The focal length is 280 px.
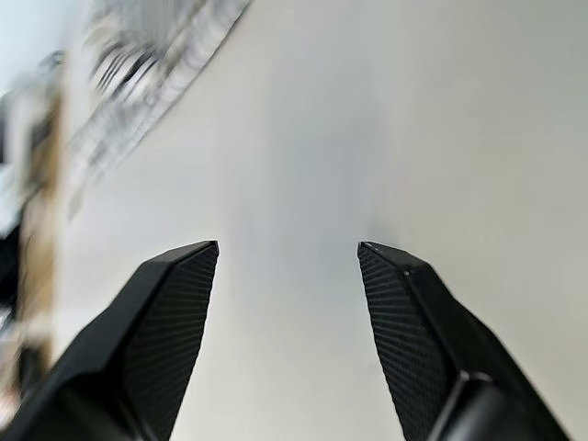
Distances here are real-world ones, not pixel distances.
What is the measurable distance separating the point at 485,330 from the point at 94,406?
76mm

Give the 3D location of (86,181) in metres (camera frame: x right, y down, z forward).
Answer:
(-0.268, -0.069, 0.361)

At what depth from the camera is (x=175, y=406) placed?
71mm

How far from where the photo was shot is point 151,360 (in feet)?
0.194

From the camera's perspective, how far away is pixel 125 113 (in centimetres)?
27.6

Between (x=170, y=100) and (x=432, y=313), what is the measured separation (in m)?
0.254

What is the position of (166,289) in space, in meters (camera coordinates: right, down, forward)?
(-0.029, 0.013, 0.064)

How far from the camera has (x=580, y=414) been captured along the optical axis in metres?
0.089

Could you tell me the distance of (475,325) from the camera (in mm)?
56

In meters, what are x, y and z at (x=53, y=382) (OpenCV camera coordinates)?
(-0.041, 0.025, 0.047)

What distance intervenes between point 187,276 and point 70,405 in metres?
0.035

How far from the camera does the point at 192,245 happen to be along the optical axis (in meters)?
0.088

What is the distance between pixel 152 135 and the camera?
26.3 cm

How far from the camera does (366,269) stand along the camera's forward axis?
9.1 centimetres

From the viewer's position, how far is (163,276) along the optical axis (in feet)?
0.213

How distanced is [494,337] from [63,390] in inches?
3.14
